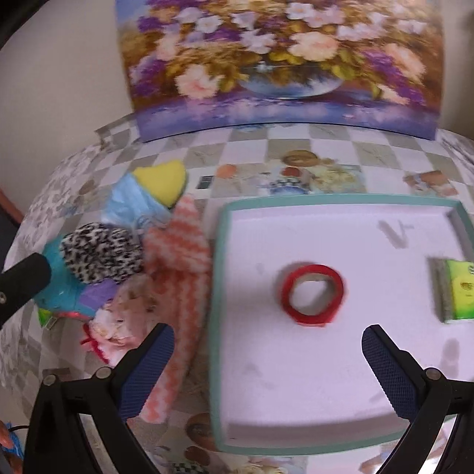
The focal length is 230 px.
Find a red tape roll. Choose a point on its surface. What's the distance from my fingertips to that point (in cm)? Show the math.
Where the fingertips would meet: at (267, 320), depth ≈ 12.9 cm
Red tape roll: at (324, 317), depth ≈ 17.6 cm
Forward = object depth - fingertip depth = 17.6 - 12.9 = 4.7 cm
Right of the fingertips ≈ 4.7 cm
Down from the fingertips ≈ 1.2 cm
Distance = √(forward² + right² + down²) = √(4.7² + 4.7² + 1.2²) = 6.8 cm
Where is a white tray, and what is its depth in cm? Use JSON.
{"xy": [291, 388], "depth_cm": 16.6}
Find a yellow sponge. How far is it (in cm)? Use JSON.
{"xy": [165, 179], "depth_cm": 25.9}
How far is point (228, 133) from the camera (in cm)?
34.1
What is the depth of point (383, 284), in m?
0.197
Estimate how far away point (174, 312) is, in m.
0.198
